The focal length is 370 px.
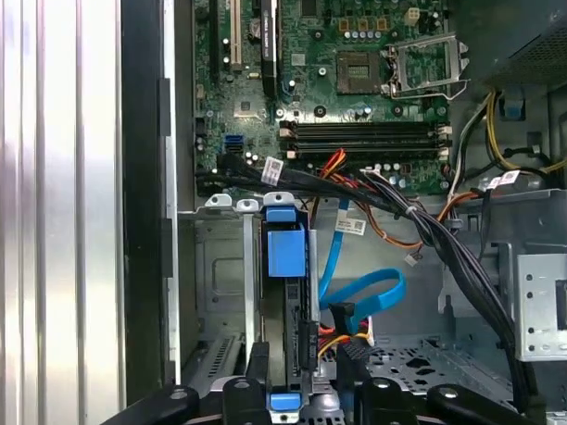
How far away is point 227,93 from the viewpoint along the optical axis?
353mm

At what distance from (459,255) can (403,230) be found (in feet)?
0.340

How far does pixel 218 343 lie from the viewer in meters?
0.330

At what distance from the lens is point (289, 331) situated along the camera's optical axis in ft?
0.692

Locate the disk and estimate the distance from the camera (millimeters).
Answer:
(285, 316), 212 millimeters

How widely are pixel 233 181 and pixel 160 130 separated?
0.104m

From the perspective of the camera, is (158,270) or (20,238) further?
(20,238)

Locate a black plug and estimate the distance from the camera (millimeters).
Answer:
[308,339], 211 millimeters

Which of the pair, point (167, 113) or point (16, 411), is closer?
point (167, 113)

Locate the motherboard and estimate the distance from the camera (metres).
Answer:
(358, 75), 0.357 metres

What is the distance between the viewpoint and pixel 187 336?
0.973 feet

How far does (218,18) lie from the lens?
34.9cm

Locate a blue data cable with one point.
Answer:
(388, 296)

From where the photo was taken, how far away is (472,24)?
12.82 inches

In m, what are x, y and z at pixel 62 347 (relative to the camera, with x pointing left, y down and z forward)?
(0.220, 0.135, 0.359)

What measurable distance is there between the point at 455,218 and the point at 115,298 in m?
0.334

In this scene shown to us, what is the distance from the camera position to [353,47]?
358 millimetres

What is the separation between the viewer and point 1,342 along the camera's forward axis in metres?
0.358

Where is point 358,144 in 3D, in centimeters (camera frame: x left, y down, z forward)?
(-7.0, -6.3, 34.6)

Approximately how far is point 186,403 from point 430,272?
31.7cm

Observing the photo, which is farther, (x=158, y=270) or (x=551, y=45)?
(x=551, y=45)
